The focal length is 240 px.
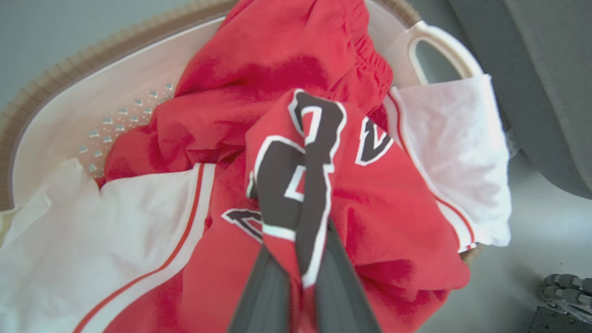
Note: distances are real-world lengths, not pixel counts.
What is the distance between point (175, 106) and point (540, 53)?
373mm

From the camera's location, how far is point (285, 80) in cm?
15.3

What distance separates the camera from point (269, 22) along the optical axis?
137mm

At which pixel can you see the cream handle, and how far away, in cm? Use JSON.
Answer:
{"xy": [441, 44], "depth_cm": 16.5}

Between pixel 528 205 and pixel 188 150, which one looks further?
pixel 528 205

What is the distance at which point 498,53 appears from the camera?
11.58 inches

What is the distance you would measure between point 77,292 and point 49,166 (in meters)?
0.085

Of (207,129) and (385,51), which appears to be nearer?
(207,129)

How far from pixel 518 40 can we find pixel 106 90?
1.347 feet

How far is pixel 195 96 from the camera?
16.9 centimetres

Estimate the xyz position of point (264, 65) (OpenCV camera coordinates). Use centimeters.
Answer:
(-1.9, -6.2, 14.6)

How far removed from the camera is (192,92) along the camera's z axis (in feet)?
0.577

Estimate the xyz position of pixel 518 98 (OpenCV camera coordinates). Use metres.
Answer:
(0.291, -0.089, 0.300)

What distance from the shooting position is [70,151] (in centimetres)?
16.6

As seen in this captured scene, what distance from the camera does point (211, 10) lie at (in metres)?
0.158

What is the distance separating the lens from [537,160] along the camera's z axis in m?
0.324

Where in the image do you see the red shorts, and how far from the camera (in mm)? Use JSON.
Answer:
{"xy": [296, 44], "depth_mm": 141}

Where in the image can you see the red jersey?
[305, 184]

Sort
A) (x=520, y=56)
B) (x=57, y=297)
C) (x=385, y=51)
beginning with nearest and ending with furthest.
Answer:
1. (x=57, y=297)
2. (x=385, y=51)
3. (x=520, y=56)
